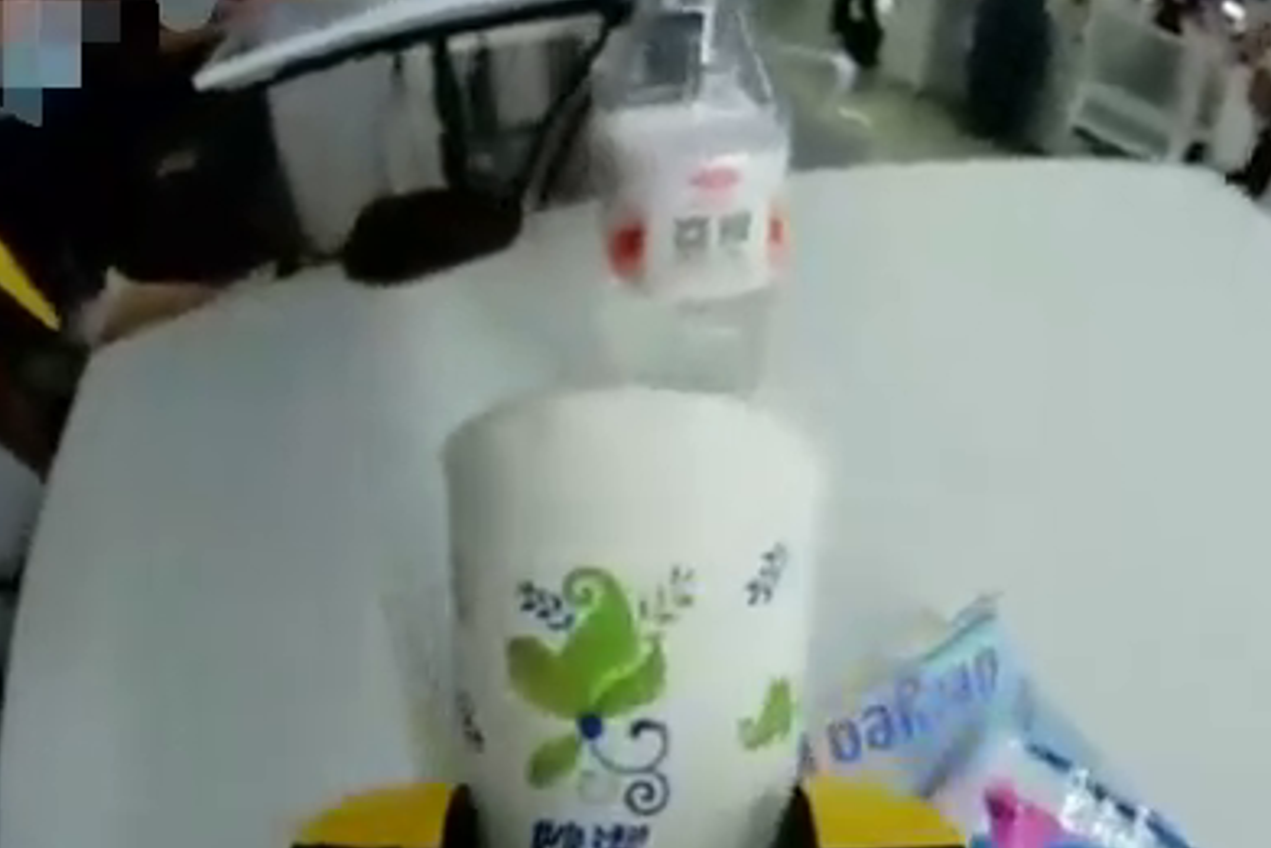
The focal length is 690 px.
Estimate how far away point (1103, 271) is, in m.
0.353
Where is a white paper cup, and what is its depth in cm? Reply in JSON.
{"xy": [628, 521], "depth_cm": 9.5}
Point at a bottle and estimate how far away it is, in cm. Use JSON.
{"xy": [687, 121], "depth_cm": 16.9}
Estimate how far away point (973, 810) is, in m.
0.134
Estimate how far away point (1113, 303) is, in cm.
32.6
